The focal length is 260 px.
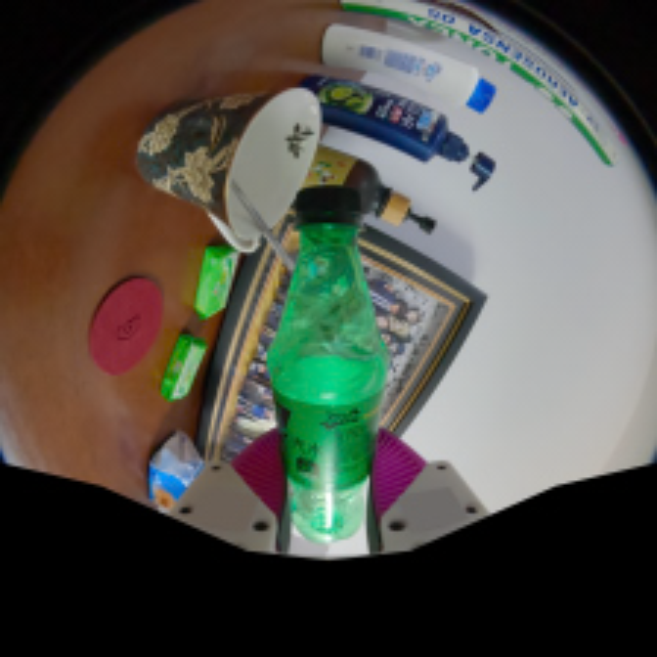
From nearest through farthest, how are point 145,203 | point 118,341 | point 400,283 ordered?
point 145,203, point 118,341, point 400,283

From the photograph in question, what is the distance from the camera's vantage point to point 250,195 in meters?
0.146

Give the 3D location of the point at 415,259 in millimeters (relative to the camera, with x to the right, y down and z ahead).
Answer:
(117, -92, 327)

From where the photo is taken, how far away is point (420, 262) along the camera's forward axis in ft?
1.076

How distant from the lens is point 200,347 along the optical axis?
28.7 cm

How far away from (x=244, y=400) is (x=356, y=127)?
43.4 centimetres

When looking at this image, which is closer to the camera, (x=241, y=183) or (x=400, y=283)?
(x=241, y=183)

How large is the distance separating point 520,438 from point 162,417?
754 mm

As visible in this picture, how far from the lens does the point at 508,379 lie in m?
0.430

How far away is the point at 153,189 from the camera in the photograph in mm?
130

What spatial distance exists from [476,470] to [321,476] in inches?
24.42

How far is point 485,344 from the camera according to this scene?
1.378 feet

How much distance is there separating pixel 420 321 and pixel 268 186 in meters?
0.310

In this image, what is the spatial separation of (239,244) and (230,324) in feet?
0.676

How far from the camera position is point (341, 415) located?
3.64 inches

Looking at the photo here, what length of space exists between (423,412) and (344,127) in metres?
0.493

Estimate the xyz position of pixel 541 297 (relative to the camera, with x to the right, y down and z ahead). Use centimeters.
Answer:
(42.9, -6.0, 37.9)

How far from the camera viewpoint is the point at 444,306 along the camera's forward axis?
0.370 meters

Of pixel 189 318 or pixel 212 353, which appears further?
pixel 212 353

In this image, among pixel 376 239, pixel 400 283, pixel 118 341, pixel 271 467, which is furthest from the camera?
pixel 400 283

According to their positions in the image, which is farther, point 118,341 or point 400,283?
point 400,283

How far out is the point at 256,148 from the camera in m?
0.135

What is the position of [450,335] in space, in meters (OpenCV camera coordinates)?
(0.191, 0.013, 0.373)
